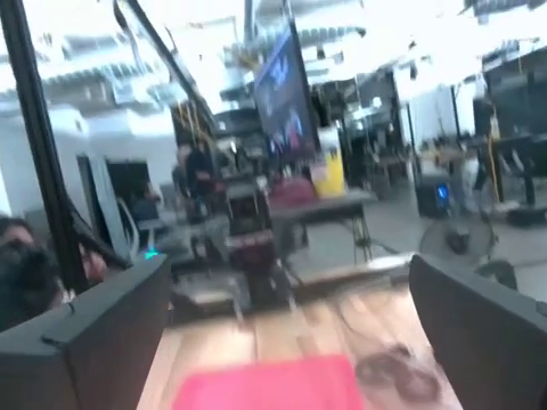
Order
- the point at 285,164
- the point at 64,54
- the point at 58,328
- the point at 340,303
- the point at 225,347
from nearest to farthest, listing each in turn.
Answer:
the point at 58,328, the point at 225,347, the point at 340,303, the point at 285,164, the point at 64,54

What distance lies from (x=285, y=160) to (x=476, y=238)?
2.091 m

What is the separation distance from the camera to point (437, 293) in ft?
0.308

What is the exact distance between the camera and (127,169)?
4379 millimetres

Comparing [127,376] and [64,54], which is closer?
[127,376]

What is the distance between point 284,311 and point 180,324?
0.691ft

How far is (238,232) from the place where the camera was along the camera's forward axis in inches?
24.17

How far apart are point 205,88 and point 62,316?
5078 millimetres

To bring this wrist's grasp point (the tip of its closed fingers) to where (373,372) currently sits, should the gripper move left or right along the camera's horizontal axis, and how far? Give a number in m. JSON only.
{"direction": "right", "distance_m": 0.122}

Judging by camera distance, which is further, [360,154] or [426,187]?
[360,154]

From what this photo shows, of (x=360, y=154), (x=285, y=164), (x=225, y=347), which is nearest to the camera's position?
(x=225, y=347)

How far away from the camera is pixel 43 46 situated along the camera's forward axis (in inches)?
162.24

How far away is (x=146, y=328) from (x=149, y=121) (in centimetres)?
482.5

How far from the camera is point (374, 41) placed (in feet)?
16.185

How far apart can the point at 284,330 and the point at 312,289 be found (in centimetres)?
15.9

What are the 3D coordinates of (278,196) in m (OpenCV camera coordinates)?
(0.015, -0.027, 1.167)

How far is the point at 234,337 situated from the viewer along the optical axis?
64.3 cm

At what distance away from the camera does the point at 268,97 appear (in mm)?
1384

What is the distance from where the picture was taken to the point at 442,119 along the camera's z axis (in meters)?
4.812

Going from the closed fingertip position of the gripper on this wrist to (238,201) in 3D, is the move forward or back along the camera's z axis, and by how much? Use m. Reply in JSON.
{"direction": "forward", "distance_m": 0.504}

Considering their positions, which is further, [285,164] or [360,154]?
[360,154]

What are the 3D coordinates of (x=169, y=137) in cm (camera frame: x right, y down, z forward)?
(-129.8, -84.2, 453.5)

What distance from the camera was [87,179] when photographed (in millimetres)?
4266

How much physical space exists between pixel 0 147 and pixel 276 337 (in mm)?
4491

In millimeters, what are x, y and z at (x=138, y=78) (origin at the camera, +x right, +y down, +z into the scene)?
(-1670, -1570, 4485)

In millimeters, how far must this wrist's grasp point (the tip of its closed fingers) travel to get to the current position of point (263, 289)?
660

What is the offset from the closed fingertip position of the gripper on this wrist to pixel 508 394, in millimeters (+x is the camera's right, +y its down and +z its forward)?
(39, 17, -37)
